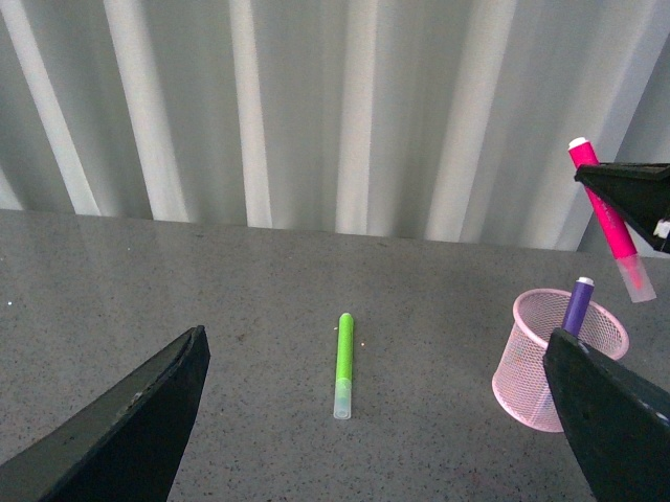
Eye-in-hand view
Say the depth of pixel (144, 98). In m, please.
Its depth is about 0.569 metres.
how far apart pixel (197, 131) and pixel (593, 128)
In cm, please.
56.2 centimetres or so.
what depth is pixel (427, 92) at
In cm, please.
The depth is 58.0 centimetres.
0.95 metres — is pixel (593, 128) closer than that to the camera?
yes
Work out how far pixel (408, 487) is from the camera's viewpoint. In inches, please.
About 12.9 inches.
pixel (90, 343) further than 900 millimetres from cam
no
